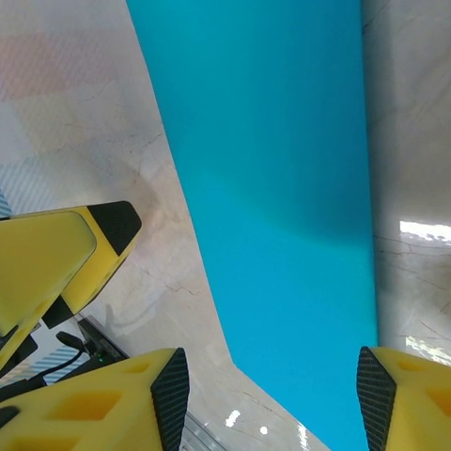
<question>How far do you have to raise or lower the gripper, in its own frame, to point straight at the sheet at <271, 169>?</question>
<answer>Up by 37 millimetres.</answer>
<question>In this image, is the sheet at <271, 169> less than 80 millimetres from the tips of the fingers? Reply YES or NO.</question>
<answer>YES.</answer>
